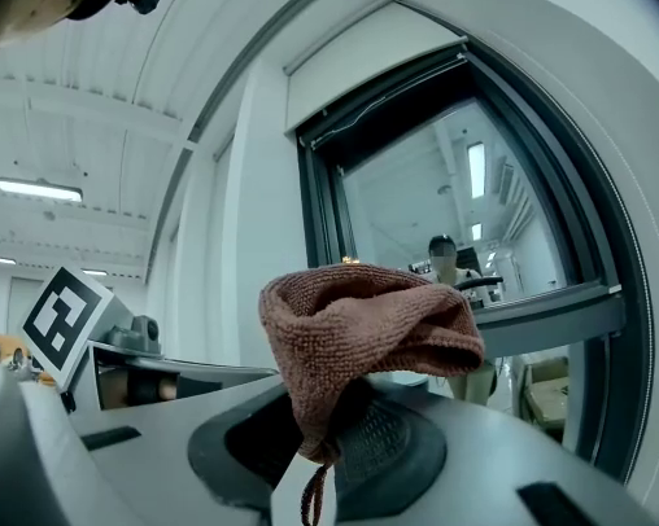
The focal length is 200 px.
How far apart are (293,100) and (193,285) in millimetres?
1147

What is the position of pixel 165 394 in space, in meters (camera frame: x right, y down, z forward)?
(-0.097, 0.076, 0.079)

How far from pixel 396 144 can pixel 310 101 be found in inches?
16.16

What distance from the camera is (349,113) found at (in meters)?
0.647

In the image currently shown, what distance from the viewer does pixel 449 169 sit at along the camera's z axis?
2172 mm

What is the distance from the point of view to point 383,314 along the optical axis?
77 mm

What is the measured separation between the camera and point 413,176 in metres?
2.541

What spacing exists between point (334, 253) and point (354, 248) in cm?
16.3

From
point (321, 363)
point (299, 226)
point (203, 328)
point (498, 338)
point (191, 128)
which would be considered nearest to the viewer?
point (321, 363)

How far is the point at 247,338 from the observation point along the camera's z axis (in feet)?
1.197

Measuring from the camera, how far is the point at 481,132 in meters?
1.737

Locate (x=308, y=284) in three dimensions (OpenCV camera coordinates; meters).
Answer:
(-0.009, 0.009, 0.085)

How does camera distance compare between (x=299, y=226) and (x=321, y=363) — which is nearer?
(x=321, y=363)

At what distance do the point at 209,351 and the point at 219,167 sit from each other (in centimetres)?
134.4

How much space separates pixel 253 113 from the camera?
1.956 ft

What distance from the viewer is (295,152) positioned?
2.411 ft

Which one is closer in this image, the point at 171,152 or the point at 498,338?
the point at 498,338
